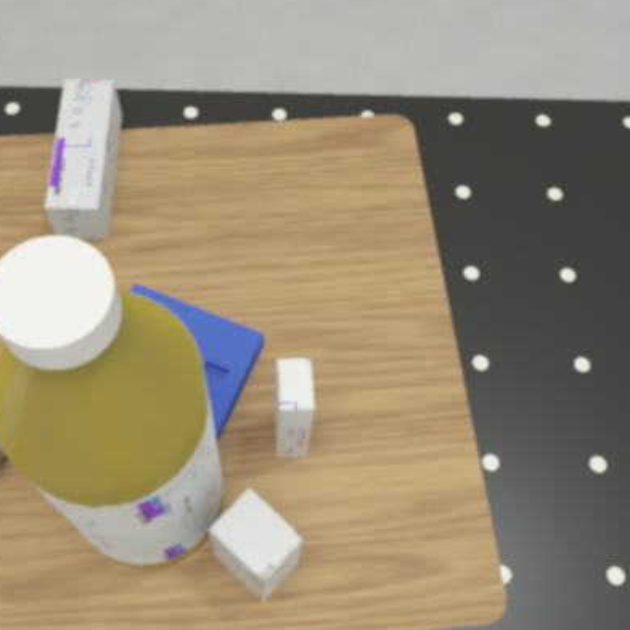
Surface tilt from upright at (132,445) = 26 degrees
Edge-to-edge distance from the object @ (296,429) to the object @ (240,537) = 31mm
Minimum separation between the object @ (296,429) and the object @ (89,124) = 131mm
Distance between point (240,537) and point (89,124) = 237mm
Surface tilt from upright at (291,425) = 0 degrees
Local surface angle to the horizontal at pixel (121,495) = 90 degrees
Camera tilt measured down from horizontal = 64 degrees
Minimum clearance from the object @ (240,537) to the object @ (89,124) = 167mm
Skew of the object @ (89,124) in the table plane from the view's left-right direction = 89 degrees
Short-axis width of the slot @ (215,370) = 6mm
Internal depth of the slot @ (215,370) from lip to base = 4mm
